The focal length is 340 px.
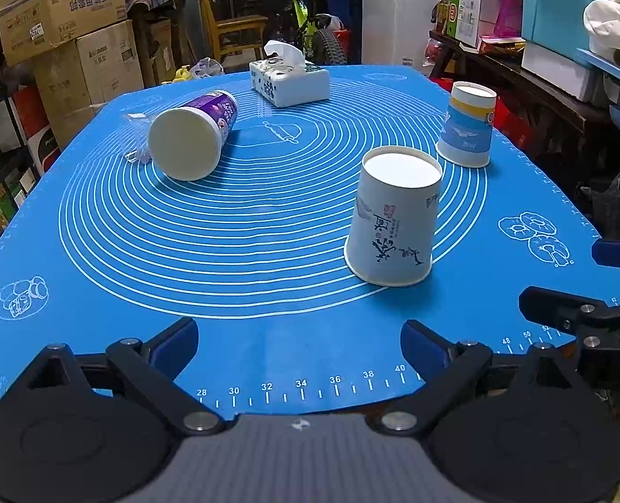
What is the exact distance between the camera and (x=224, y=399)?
6.91 inches

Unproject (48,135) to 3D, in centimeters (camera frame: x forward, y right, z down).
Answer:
(93.8, -99.2, -43.4)

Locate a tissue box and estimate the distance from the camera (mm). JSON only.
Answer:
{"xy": [290, 81], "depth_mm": 448}

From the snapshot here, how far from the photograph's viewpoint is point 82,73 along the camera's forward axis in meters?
0.796

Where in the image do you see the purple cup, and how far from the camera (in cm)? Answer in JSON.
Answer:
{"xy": [193, 139], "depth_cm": 30.6}

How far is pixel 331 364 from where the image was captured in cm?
19.2

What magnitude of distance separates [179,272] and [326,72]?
1.248 feet

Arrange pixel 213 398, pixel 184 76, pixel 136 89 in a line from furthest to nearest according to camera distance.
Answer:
pixel 184 76 → pixel 136 89 → pixel 213 398

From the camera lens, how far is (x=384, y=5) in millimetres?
1346

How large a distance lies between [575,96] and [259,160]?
791 millimetres

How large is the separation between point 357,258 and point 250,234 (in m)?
0.094

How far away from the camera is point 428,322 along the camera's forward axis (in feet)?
0.689

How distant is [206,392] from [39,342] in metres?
0.151

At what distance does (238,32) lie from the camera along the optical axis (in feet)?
6.479

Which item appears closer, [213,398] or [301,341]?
[213,398]

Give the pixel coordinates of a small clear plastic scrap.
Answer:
(138, 137)

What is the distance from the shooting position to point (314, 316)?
21.7cm

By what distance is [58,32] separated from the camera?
24.75 inches

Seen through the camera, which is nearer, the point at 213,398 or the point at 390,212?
the point at 213,398

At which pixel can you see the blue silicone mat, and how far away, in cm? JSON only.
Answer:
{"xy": [256, 272], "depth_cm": 24.5}

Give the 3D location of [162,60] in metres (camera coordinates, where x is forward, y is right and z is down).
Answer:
(1.436, -0.768, -0.997)
